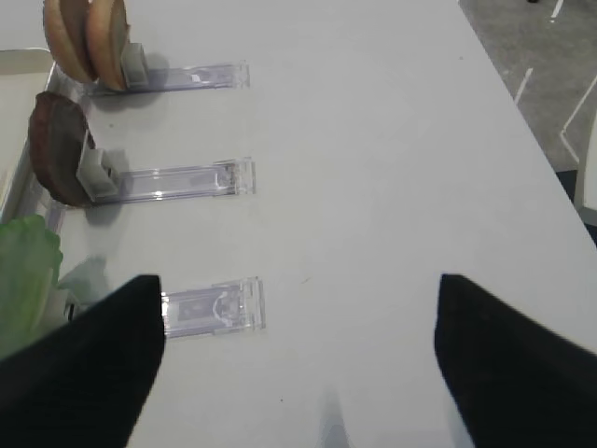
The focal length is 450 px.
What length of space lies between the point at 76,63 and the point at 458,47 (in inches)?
15.12

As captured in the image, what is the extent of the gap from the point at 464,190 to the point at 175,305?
24.6cm

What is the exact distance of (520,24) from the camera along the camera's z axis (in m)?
1.825

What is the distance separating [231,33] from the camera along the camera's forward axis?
1.675ft

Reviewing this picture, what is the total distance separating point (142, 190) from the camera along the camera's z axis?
368 mm

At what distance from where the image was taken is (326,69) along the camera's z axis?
47.8 centimetres

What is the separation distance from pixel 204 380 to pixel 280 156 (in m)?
0.197

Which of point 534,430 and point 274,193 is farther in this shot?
point 274,193

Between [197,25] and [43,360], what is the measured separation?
0.503 metres

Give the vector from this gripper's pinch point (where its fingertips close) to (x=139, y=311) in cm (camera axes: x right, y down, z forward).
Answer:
(-3.6, -0.2, -1.9)

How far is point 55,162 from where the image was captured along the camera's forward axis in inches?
11.96

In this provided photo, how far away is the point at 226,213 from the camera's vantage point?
35.9 cm

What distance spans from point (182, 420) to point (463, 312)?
8.60 inches

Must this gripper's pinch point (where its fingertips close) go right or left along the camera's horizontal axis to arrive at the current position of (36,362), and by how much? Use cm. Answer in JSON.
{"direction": "left", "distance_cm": 4.3}

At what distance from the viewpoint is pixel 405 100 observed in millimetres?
451

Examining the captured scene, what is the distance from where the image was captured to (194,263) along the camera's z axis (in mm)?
329

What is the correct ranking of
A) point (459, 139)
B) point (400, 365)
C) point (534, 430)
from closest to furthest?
point (534, 430)
point (400, 365)
point (459, 139)

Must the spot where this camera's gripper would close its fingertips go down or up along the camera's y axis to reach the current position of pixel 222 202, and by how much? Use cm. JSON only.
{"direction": "up", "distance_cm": 3.1}

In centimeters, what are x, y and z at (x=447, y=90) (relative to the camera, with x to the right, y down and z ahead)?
(14.8, -12.1, 46.3)

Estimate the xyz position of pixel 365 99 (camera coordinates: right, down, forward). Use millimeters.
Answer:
(63, -109, 450)

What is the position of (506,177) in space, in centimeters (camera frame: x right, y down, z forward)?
(17.6, -2.8, 39.3)

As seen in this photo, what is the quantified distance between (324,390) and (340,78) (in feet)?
1.018

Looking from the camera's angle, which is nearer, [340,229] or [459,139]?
[340,229]

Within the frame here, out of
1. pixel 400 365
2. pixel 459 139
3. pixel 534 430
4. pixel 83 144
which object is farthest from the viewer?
pixel 459 139

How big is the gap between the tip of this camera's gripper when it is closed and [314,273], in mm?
205

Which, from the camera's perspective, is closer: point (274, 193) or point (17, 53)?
point (274, 193)

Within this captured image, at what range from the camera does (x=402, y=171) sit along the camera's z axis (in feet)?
1.292
